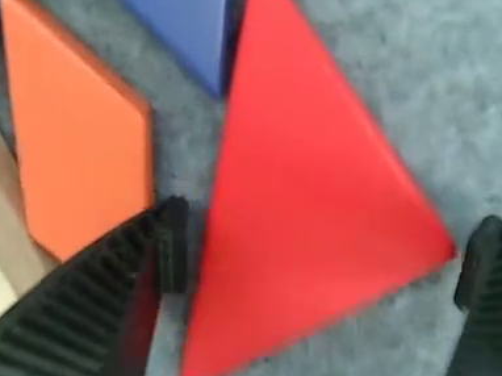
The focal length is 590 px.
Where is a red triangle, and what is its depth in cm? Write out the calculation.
Pixel: (321, 225)
Edges: (216, 175), (435, 215)
Apparent span = √((435 - 216)² + (215 - 175)²) = 223 px
Real span ≈ 4.1 cm
Distance = focal length × real span / apparent span = 590 × 4.1 / 223 = 10.8 cm
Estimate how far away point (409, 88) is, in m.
0.112
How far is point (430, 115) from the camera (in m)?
0.113
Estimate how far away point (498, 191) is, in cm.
11.7
